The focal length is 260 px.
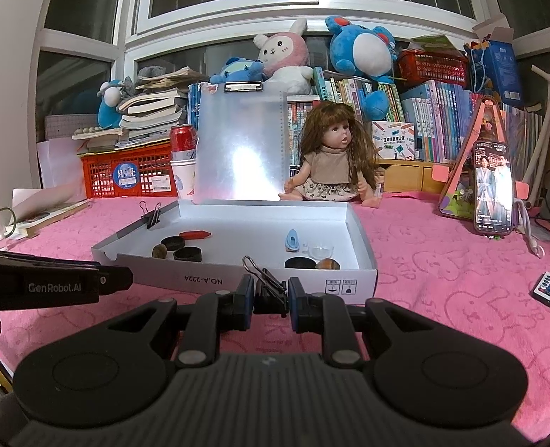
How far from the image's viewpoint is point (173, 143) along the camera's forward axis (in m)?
0.57

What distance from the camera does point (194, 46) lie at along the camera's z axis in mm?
758

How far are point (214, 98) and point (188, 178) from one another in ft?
0.71

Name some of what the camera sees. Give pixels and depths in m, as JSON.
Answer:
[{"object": "black binder clip", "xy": [270, 292], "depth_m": 0.131}]

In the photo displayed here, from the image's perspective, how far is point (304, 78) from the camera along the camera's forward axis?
2.103 ft

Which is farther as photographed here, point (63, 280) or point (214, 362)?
point (63, 280)

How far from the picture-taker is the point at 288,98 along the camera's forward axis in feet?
2.00

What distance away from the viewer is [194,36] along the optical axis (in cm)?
73.4

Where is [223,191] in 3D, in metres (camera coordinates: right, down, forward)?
(-0.117, -0.073, 0.593)

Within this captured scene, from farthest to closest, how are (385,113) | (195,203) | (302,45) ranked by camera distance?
(302,45)
(385,113)
(195,203)

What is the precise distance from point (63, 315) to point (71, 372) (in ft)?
0.72

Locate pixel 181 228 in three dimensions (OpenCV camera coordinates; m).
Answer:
(-0.149, 0.008, 0.400)

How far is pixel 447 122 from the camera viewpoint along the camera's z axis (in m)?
0.57

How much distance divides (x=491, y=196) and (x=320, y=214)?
31.3 cm

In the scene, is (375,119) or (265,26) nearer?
(375,119)

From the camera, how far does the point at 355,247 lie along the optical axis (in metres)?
0.31

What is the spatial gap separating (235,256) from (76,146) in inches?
28.56

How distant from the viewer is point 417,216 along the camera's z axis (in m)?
0.46
